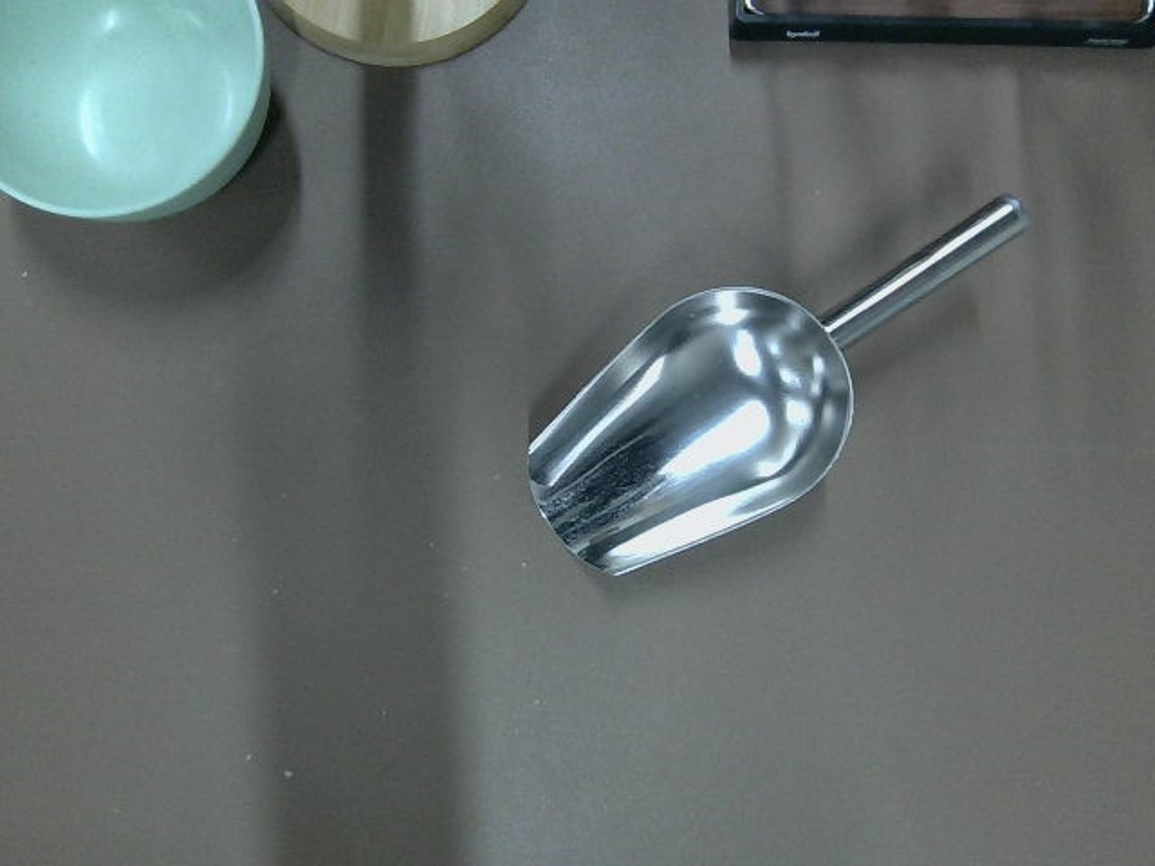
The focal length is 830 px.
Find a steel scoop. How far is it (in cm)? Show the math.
Pixel: (715, 419)
Endpoints: (744, 287), (833, 465)
Size in the image = √((833 − 744)² + (465 − 287)²) = 199 px
True size ≈ 8.5 cm
Distance from the camera = focal length × true size / size in the image = 830 × 8.5 / 199 = 35.5 cm
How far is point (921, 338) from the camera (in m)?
0.394
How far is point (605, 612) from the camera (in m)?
0.386
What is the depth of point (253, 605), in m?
0.383
